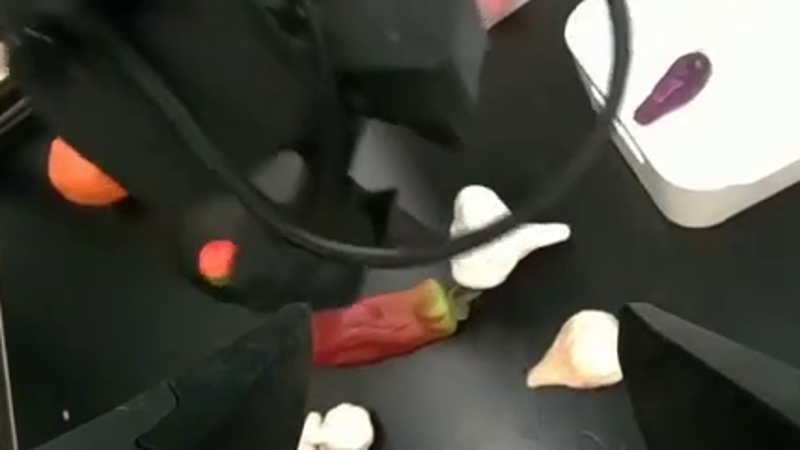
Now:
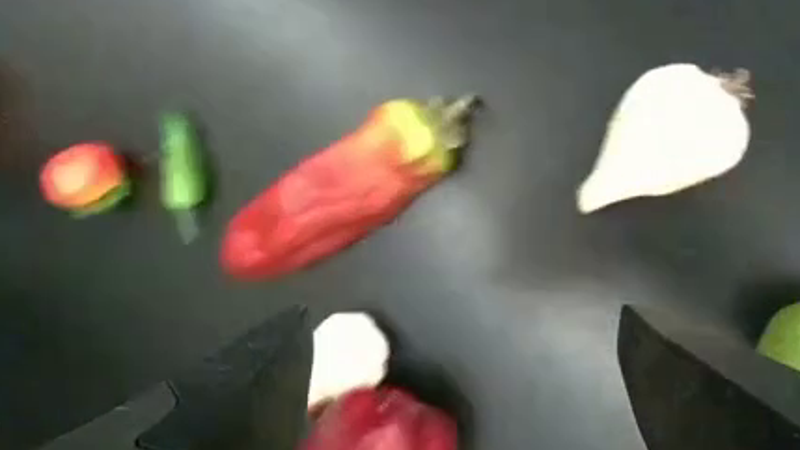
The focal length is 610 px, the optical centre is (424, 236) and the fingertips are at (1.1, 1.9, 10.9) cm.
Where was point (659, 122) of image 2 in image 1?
[583, 342]
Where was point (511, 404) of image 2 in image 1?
out of view
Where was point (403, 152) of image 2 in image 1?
[428, 310]
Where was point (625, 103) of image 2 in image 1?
[566, 325]
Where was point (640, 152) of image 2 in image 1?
[568, 357]
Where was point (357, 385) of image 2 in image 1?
out of view
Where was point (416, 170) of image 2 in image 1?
[432, 324]
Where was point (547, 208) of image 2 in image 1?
[508, 378]
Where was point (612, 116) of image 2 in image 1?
[558, 332]
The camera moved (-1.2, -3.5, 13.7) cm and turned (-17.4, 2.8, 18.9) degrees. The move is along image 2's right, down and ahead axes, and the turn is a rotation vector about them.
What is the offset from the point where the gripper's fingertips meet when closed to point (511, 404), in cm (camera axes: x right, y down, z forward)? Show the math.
In image 1: out of view, so can't triangulate
Estimated depth ≈ 26.6 cm
Right of the camera = (x - centre x) · depth / focal length = (511 - 424) · 26.6 / 610 = 3.8 cm
Down from the camera = (y - centre y) · depth / focal length = (404 - 236) · 26.6 / 610 = 7.3 cm
Offset = (right, down, depth) - fingertips = (3.8, 7.3, 26.6) - (1.1, 1.9, 10.9) = (2.7, 5.4, 15.7) cm
If I closed now, would that point be between the fingertips? no
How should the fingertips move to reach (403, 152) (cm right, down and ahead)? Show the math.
In image 1: (428, 310)
Lens distortion: small, but the point shifts too little to triangulate reliably
Estimated depth ≈ 23.9 cm
Right of the camera = (x - centre x) · depth / focal length = (403 - 424) · 23.9 / 610 = -0.8 cm
Down from the camera = (y - centre y) · depth / focal length = (152 - 236) · 23.9 / 610 = -3.3 cm
Offset = (right, down, depth) - fingertips = (-0.8, -3.3, 23.9) - (1.1, 1.9, 10.9) = (-1.9, -5.2, 13.0) cm
If I closed now, would that point be between the fingertips? no
